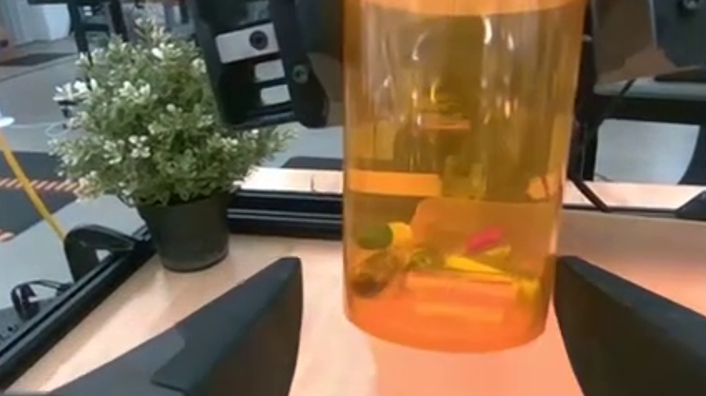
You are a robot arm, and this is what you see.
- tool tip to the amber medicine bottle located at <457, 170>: 3.4 centimetres
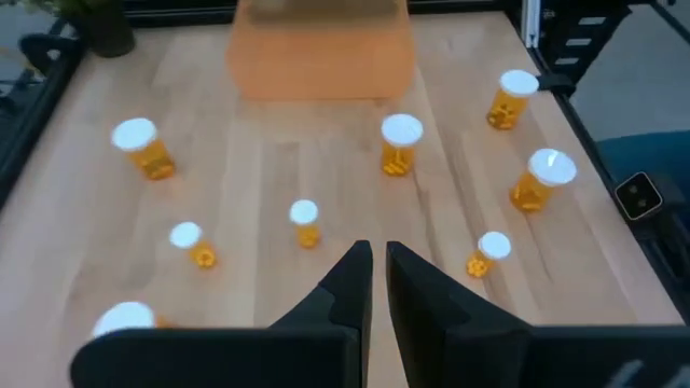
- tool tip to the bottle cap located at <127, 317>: 26.0 centimetres
